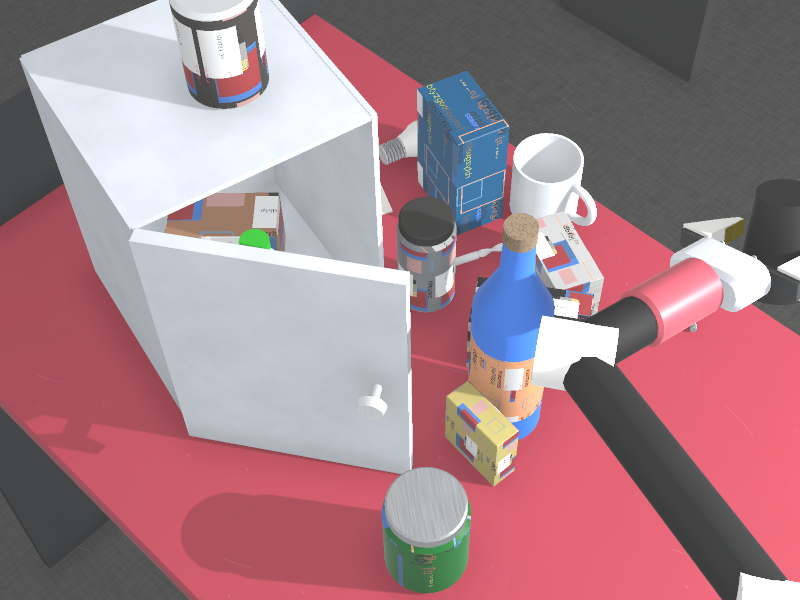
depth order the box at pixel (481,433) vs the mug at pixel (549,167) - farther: The mug
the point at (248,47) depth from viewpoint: 104 cm
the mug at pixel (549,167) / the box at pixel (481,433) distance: 40 cm
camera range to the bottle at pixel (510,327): 110 cm
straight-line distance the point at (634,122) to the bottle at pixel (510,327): 153 cm
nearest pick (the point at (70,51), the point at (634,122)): The point at (70,51)
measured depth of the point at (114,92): 111 cm
